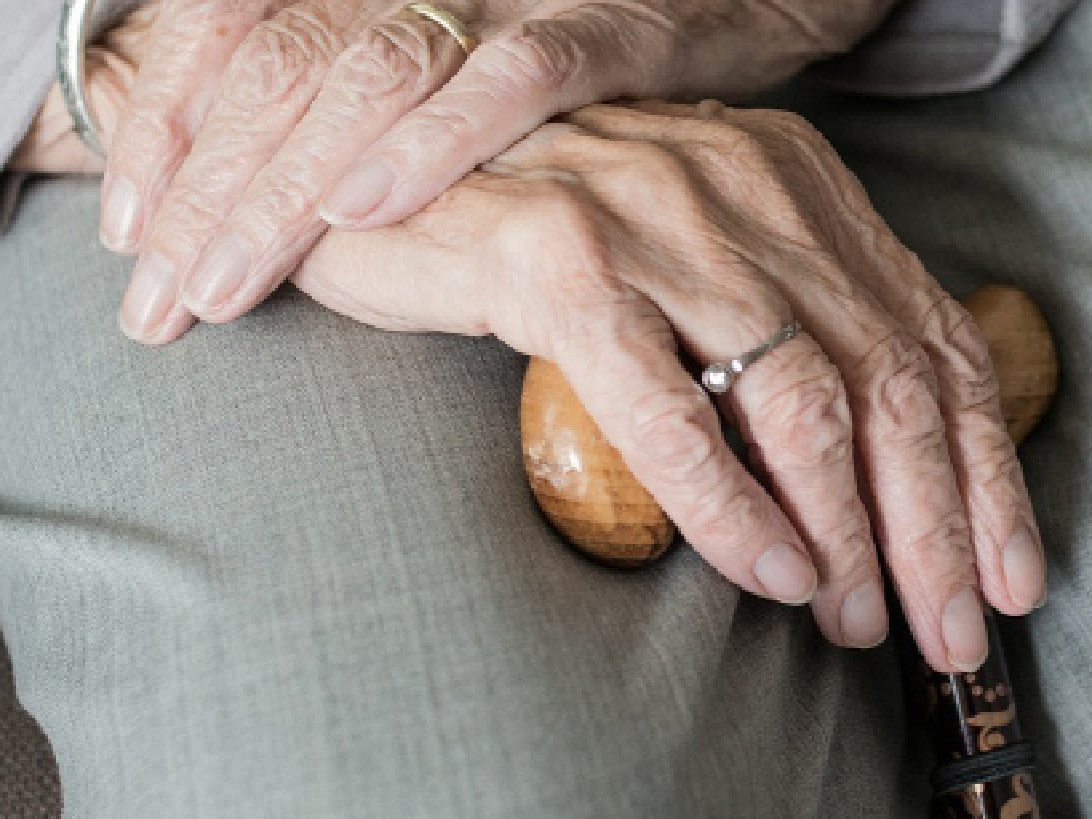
Q: How far back from the lens is the point at (329, 513)? Answer in cm.
A: 36.2 cm
Q: What's the length of the vector from the point at (735, 396) to the wooden cane handle seen at (636, 516)? Answer in cm.
A: 2.9 cm
Q: Please report the distance between the lens and the wooden cane handle seen at (636, 516). Answer in cm.
A: 36.7 cm
Q: Based on this photo, what's the distance between the point at (287, 337) and the point at (407, 494)? Answer in cm.
A: 4.5 cm
Q: Tell me how far into the scene the point at (407, 494) sits, measured from the camera. Answer in cm.
A: 36.6 cm
